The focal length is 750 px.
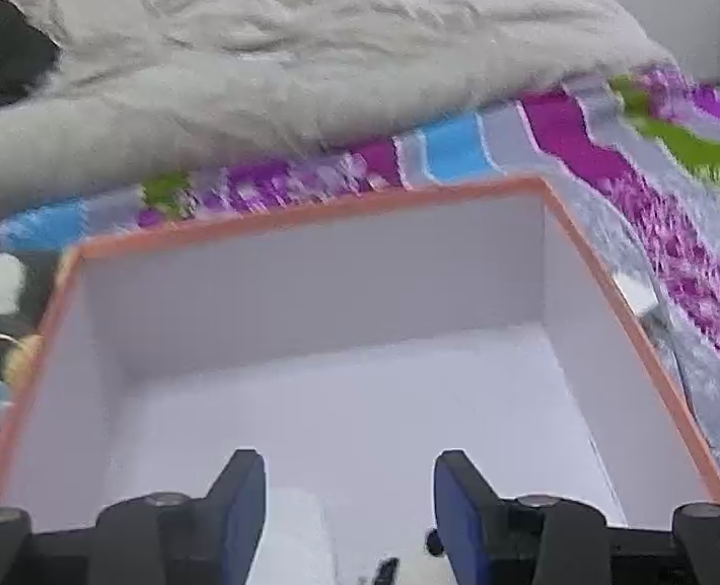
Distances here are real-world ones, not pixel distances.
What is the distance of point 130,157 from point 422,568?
1.690ft

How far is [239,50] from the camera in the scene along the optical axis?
0.902 metres

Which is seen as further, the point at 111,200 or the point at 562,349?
the point at 111,200

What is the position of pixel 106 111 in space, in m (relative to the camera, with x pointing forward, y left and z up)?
(0.698, 0.248, 0.179)

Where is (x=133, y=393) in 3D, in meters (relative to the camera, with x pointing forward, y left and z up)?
(0.518, 0.161, -0.072)

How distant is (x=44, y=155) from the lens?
0.677m

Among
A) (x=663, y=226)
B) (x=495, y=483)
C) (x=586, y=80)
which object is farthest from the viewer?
(x=586, y=80)

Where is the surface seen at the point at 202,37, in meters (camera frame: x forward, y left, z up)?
(0.932, 0.205, 0.334)

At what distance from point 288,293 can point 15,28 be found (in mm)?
731

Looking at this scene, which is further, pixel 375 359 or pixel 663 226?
pixel 663 226

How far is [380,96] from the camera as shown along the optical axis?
759 millimetres

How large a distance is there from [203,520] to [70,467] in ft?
1.133

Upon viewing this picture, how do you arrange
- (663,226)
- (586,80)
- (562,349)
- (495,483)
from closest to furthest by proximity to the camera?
1. (495,483)
2. (562,349)
3. (663,226)
4. (586,80)

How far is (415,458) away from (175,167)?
1.311 feet

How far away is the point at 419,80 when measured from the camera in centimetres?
78.0

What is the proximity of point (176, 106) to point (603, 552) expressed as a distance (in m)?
0.685

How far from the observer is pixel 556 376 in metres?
0.482

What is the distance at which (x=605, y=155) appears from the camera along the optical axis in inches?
27.80

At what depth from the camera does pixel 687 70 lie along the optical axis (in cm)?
197.0

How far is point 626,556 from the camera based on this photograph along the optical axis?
0.084 meters

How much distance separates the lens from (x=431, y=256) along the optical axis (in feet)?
1.612

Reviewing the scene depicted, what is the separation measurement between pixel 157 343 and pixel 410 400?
17.8 cm

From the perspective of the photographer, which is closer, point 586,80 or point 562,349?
point 562,349
